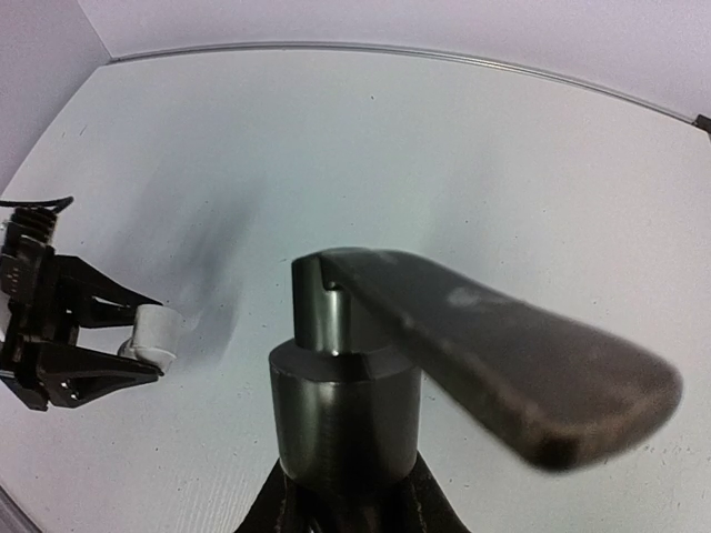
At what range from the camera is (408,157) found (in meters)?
0.378

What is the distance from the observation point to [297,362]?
7.2 centimetres

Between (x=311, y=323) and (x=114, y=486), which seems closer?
(x=311, y=323)

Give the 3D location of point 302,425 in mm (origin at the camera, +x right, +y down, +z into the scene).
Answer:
(-9, 31, 69)

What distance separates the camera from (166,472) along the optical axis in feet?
0.895

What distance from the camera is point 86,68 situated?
618 mm

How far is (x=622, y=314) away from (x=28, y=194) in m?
0.816

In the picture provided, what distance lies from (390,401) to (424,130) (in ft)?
1.225

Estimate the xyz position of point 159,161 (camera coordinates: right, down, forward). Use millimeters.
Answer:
(-240, -135, 437)

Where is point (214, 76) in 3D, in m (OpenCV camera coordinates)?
(-0.199, -0.287, 0.504)

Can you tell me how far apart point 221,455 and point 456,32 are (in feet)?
1.856

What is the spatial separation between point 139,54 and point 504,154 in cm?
72.7

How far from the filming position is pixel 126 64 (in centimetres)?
59.6

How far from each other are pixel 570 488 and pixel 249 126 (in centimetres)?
49.5

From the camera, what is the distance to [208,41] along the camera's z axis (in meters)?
0.579

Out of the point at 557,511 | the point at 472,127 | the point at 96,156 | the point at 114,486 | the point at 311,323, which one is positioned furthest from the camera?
the point at 96,156

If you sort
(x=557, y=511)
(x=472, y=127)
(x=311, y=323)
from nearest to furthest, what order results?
(x=311, y=323) → (x=557, y=511) → (x=472, y=127)

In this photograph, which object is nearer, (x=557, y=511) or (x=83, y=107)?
(x=557, y=511)

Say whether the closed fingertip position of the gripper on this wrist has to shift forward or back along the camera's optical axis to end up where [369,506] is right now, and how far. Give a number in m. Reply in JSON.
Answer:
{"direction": "back", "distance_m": 0.024}

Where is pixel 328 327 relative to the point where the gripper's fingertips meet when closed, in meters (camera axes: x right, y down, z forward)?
(-0.006, -0.040, -0.022)

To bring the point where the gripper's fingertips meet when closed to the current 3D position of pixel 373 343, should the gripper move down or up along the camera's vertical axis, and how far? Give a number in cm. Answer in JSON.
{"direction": "up", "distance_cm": 3.6}

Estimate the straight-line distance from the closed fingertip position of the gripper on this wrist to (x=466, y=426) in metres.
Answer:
0.201

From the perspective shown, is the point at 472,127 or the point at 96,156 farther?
the point at 96,156

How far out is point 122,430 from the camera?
29.3cm

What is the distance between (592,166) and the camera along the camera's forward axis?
0.344m

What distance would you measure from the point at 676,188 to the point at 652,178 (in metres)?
0.034

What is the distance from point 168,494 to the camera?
10.38 inches
